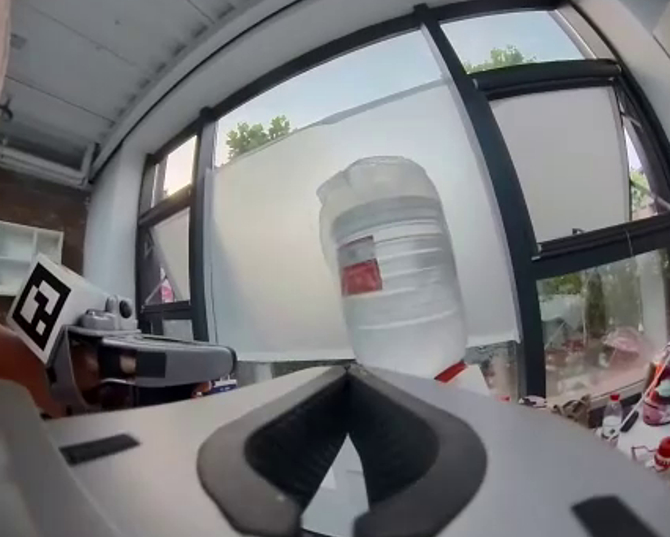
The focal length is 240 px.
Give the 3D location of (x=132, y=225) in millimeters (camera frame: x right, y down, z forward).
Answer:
(-1796, -343, 1750)

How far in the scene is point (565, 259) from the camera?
2.146 feet

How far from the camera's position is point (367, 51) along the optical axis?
1079 millimetres

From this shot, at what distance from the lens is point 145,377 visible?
5.65 inches

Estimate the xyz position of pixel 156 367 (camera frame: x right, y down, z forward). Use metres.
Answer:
(-0.131, 0.075, 0.149)

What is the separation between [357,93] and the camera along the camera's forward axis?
1084 millimetres

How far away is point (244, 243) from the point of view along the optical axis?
1.327 m

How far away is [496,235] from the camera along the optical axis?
800mm

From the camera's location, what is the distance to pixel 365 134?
41.27 inches

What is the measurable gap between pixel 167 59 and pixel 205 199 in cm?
117.9

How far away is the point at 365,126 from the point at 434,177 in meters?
0.441

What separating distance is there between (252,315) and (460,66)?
1640 mm

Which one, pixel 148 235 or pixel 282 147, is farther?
pixel 148 235

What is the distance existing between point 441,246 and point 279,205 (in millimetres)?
1008

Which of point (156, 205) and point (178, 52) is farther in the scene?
point (156, 205)

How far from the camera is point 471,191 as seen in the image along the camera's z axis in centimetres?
84.3

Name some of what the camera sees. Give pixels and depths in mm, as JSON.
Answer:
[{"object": "bottle", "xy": [390, 263], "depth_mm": 400}]
